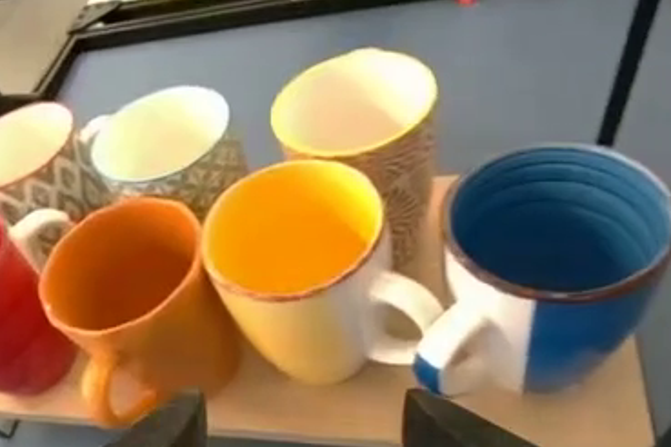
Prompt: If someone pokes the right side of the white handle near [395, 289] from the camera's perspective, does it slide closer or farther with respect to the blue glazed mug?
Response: farther

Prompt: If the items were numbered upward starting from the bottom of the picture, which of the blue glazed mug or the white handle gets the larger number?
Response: the blue glazed mug

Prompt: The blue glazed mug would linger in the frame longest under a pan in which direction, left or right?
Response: right

